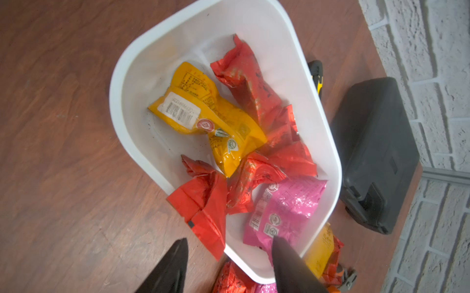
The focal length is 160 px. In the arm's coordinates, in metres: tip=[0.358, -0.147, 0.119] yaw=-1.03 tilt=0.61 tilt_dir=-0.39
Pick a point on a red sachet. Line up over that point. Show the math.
Red sachet: at (204, 205)
Going straight down, the gripper lands at: (218, 226)
Gap right in the image ≈ -0.008 m
Gap up in the image ≈ 0.013 m
Image right, in the arm's axes = (cos(yaw), sin(yaw)) = (cos(-1.03), sin(-1.03)) = (0.515, -0.857)
Image up, in the arm's axes = (-sin(yaw), cos(yaw)) = (0.857, 0.515)
Move = gap right × image right + gap up × image up = -0.008 × (0.515, -0.857) + 0.013 × (0.857, 0.515) = (0.007, 0.014) m
Target = tip + move = (0.358, -0.147) + (0.007, 0.014) = (0.365, -0.133) m
Length of the move = √(0.007² + 0.014²) = 0.016 m
Lined up already (within 0.02 m)? 0.016 < 0.02, so yes
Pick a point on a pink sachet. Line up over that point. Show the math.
Pink sachet: at (282, 211)
Going straight down, the gripper lands at: (218, 226)
Gap right in the image ≈ 0.109 m
Gap up in the image ≈ -0.035 m, after correcting for the viewing angle (in raw pixels, the point is above the landing spot)
Image right, in the arm's axes = (cos(yaw), sin(yaw)) = (cos(-1.03), sin(-1.03)) = (0.515, -0.857)
Image up, in the arm's axes = (-sin(yaw), cos(yaw)) = (0.857, 0.515)
Move = gap right × image right + gap up × image up = 0.109 × (0.515, -0.857) + (-0.035) × (0.857, 0.515) = (0.026, -0.111) m
Target = tip + move = (0.358, -0.147) + (0.026, -0.111) = (0.384, -0.258) m
Length of the move = √(0.026² + (-0.111)²) = 0.114 m
Lined up already (within 0.02 m)? 0.114 ≥ 0.02, so no
